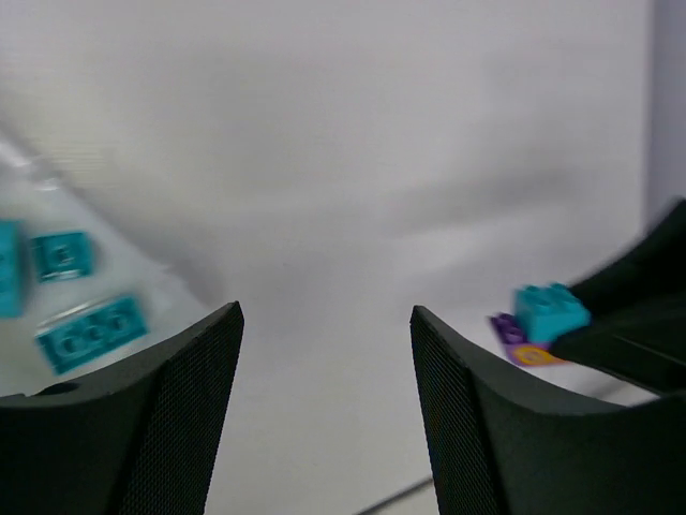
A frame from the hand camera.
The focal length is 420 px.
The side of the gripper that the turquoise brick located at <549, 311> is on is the right.
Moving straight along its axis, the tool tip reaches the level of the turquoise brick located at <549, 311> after 5.1 cm.
